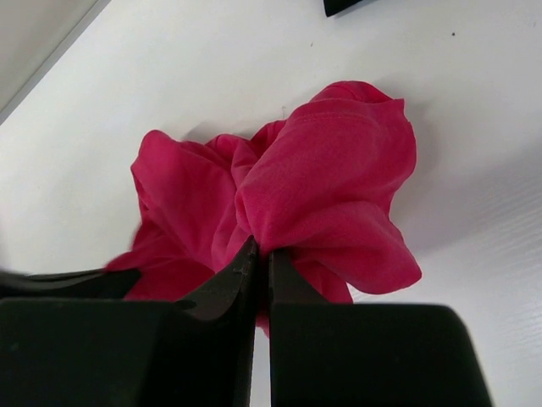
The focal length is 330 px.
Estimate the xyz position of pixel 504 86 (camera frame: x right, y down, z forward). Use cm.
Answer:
(17.9, -9.0, 26.0)

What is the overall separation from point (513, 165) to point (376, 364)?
29.1 cm

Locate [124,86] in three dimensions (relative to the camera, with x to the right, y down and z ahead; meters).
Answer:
(-0.200, -0.148, 0.427)

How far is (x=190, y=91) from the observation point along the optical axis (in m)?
0.385

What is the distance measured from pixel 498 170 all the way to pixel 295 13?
0.238 metres

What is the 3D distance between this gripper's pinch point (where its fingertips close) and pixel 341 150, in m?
0.055

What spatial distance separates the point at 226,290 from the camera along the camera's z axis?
0.285ft

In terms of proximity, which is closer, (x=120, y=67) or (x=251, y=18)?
(x=251, y=18)

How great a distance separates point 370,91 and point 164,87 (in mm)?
258

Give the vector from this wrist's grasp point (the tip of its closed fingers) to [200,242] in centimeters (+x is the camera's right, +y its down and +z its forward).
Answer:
(-6.3, 1.8, 14.5)

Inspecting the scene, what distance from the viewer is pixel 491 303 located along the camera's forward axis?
0.265 metres

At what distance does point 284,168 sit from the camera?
0.140 meters

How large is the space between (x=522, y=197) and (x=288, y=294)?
256 millimetres

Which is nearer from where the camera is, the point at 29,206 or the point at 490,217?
the point at 490,217

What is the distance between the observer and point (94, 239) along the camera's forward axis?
45.1 centimetres

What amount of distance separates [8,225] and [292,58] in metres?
0.528

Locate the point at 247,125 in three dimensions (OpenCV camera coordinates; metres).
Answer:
(-0.033, -0.081, 0.354)

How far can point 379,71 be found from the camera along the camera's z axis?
0.299m

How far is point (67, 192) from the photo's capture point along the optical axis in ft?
1.558

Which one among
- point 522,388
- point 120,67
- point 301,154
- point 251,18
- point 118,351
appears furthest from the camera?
point 120,67

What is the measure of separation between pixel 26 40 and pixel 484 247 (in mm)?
623

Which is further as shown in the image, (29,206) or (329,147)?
(29,206)

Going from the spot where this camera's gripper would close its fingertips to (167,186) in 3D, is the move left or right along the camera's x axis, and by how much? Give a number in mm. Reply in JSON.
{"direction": "left", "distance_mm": 98}

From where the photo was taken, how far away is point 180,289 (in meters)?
0.302

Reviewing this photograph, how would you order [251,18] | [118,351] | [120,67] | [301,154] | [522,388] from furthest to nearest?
[120,67], [251,18], [522,388], [301,154], [118,351]

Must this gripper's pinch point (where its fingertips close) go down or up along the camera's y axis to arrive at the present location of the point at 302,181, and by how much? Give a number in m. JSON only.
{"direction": "up", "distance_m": 0.027}

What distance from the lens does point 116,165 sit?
434 mm
